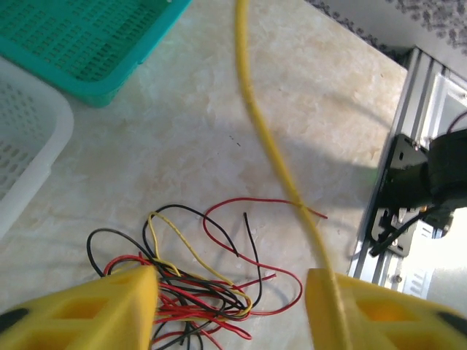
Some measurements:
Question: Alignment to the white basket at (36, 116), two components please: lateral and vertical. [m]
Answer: 0.191 left, 0.004 up

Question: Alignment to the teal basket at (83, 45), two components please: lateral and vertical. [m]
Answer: 0.196 left, 0.064 up

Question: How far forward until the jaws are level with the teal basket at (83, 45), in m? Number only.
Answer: 0.344

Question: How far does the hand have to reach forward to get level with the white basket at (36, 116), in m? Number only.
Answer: 0.206

